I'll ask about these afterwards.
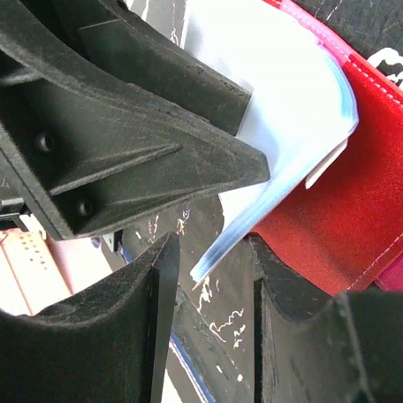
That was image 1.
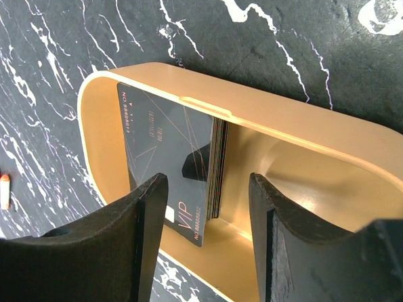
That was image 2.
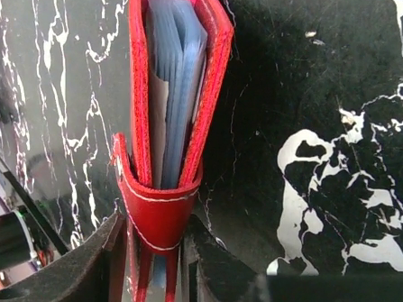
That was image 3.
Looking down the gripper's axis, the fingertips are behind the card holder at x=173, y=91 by 11 millimetres.
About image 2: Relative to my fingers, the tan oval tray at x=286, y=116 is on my right.
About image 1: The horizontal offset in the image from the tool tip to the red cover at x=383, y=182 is 63 millimetres to the right.
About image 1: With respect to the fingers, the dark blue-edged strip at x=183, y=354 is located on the left.
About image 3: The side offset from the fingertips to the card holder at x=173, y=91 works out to 8 millimetres to the right.
